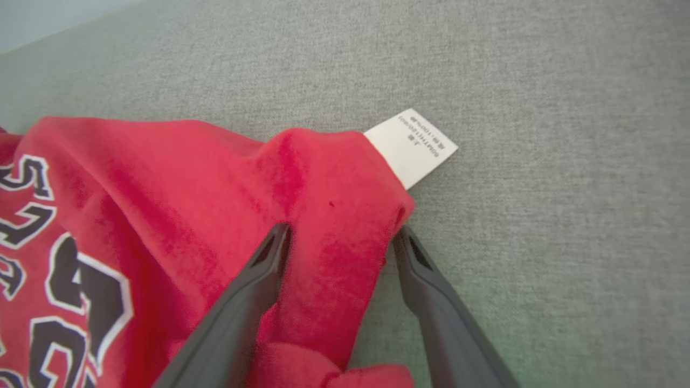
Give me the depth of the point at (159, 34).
about 20.5cm
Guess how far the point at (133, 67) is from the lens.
about 20.2cm
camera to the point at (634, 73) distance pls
about 10.0cm
